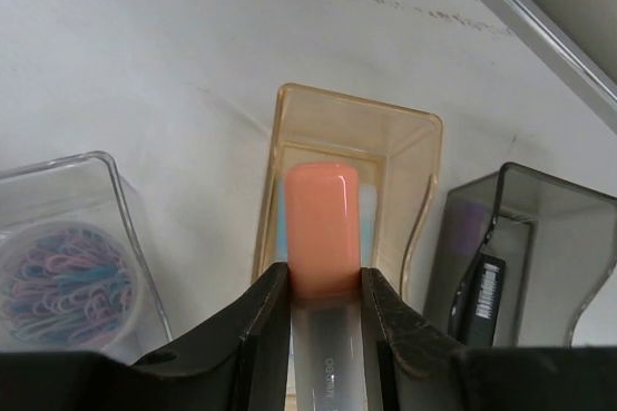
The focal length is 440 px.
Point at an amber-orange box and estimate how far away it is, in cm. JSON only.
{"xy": [413, 159], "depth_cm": 23.3}
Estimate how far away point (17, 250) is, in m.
0.18
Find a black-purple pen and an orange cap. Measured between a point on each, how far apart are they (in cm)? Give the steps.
Black-purple pen: at (488, 293), depth: about 26.2 cm
Orange cap: at (322, 228), depth: about 13.4 cm
Gap across the image: about 10.2 cm
Depth gap = 26.2 - 13.4 = 12.8 cm
Distance = sqrt(gap across the image^2 + depth gap^2) = sqrt(10.2^2 + 12.8^2) = 16.4 cm
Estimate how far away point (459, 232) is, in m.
0.25
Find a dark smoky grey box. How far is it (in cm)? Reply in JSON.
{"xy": [575, 232], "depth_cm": 25.8}
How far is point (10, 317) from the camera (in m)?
0.17
